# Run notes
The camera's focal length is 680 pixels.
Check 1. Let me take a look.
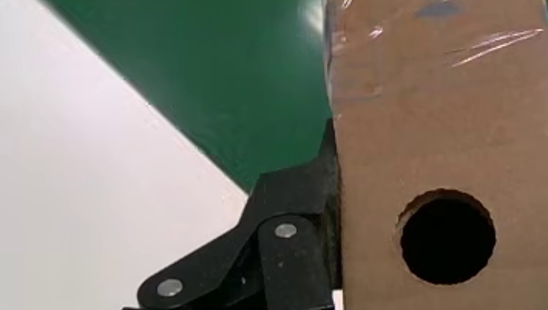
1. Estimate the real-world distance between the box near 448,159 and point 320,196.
3 cm
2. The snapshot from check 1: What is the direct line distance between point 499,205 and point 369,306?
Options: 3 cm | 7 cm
3 cm
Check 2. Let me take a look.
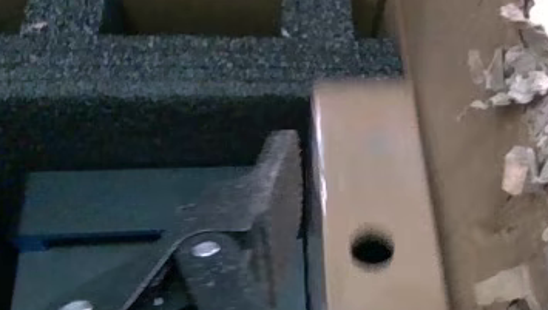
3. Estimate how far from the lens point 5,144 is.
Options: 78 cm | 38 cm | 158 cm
38 cm
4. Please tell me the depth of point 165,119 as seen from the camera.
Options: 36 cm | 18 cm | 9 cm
36 cm
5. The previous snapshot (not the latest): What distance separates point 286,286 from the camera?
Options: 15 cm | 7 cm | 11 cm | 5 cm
11 cm
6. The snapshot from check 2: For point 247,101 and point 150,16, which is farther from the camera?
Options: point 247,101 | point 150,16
point 150,16
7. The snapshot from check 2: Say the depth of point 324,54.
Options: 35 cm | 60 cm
35 cm
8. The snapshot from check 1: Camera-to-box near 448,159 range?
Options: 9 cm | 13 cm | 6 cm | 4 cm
13 cm
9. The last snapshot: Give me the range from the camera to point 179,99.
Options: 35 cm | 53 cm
35 cm
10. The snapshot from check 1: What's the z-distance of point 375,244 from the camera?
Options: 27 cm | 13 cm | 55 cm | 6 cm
13 cm
